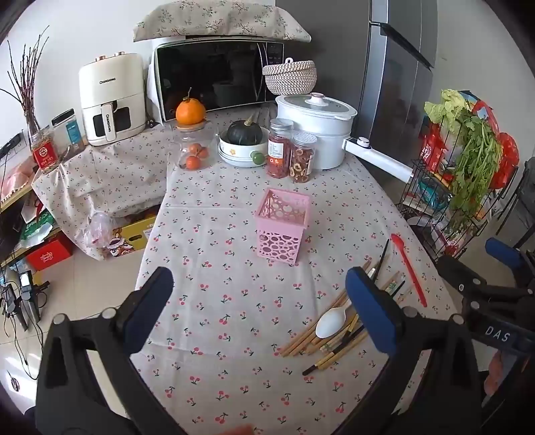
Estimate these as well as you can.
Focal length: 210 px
- Turning the photo upside down by spinning it 180 degrees, on which side would the long handle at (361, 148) appear, left or right?
[A] right
[B] left
- B
- Which side of the long handle is the inner side, facing the squash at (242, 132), in the image, left or right?
[A] left
[B] right
- A
